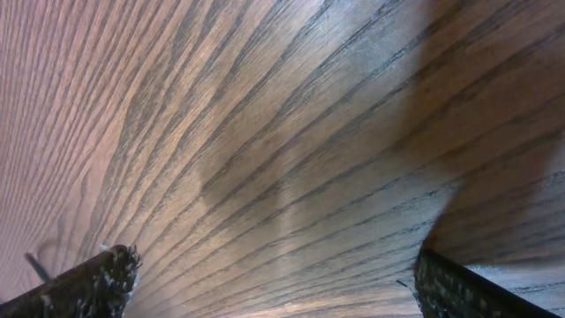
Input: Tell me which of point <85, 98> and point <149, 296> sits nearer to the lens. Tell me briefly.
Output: Point <85, 98> is nearer the lens.
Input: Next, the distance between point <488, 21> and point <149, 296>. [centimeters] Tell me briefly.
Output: It comes to 23.8 cm.
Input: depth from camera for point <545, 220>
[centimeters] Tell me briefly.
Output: Around 7.5 cm.
